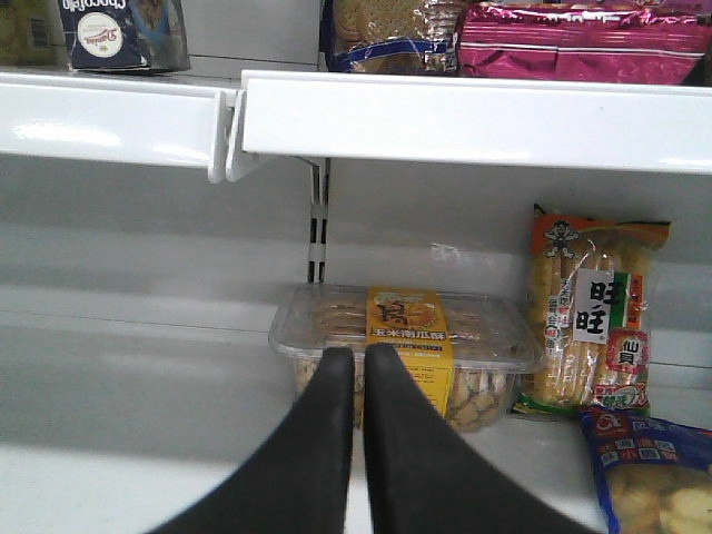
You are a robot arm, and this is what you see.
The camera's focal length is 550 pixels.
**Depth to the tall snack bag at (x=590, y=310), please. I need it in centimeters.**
53.0 cm

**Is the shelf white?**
Yes, it is.

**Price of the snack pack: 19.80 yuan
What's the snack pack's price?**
19.80 yuan

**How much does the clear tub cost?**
I can't tell its price from the photo.

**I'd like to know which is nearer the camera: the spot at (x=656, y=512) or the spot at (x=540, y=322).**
the spot at (x=656, y=512)

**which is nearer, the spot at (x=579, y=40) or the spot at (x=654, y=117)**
the spot at (x=654, y=117)

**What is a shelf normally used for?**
It is used for storing or displaying items.

